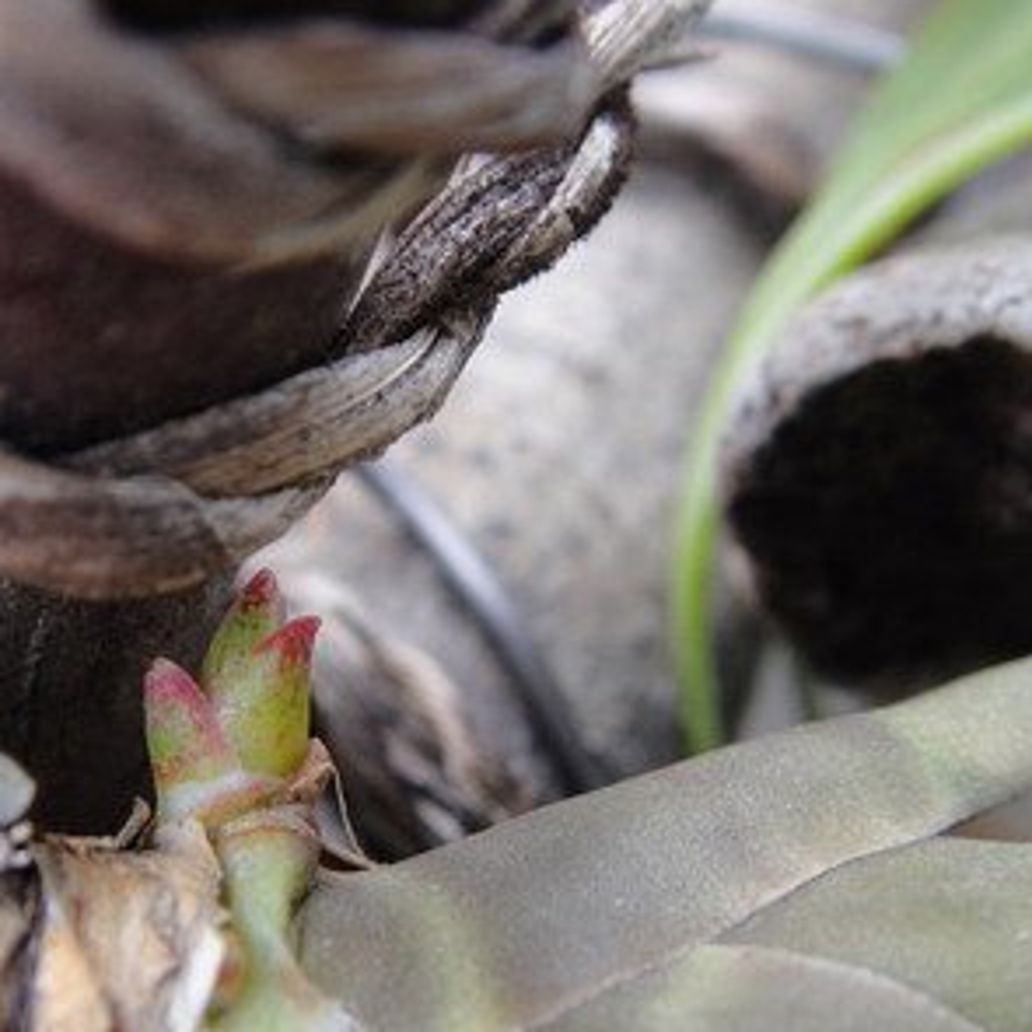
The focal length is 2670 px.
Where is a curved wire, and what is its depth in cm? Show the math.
Location: (491, 620)
Endpoints: (386, 463), (599, 785)
Apparent span = sqrt((599 - 386)^2 + (785 - 463)^2) = 386 px
Actual span ≈ 1.6 cm
Depth = focal length * actual span / apparent span = 2670 * 1.6 / 386 = 11.1 cm
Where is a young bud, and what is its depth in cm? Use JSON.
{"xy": [187, 746], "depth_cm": 7.1}
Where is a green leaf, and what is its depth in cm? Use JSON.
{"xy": [984, 134], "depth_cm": 10.6}
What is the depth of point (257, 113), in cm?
6.0
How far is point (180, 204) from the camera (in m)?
0.060
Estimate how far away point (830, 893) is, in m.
0.074
